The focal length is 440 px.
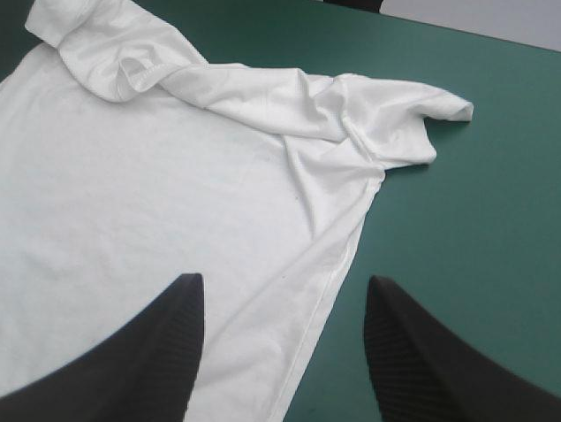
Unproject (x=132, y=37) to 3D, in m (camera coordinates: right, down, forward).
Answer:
(-0.211, -0.247, 0.615)

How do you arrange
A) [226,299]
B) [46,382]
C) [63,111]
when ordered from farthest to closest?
[63,111] > [226,299] > [46,382]

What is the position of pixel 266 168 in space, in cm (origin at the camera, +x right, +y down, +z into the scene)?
(-1.7, -5.1, 52.0)

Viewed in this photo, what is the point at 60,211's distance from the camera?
49.7 centimetres

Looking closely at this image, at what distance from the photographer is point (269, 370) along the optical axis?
0.418 m

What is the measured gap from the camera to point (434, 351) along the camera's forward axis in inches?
3.25

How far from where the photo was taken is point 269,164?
0.523 metres

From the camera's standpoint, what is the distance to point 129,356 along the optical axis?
7.9cm

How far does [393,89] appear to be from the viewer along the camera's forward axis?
0.536 metres

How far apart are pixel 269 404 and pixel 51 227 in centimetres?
30.1

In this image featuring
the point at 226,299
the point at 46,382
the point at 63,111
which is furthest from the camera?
the point at 63,111

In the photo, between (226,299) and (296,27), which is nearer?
(226,299)

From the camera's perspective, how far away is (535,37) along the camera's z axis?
0.627 metres

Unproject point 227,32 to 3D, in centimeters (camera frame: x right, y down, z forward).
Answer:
(-7.8, -26.2, 63.2)

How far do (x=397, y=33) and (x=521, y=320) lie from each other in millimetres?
418

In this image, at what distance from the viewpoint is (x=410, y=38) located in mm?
623

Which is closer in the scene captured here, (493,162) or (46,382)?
(46,382)

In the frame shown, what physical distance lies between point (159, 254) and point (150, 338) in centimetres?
40.1

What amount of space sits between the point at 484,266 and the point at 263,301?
234 millimetres

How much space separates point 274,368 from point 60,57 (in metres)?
0.500

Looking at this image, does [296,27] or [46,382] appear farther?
[296,27]

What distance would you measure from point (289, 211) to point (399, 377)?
1.315 feet

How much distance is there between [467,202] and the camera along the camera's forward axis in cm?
50.0
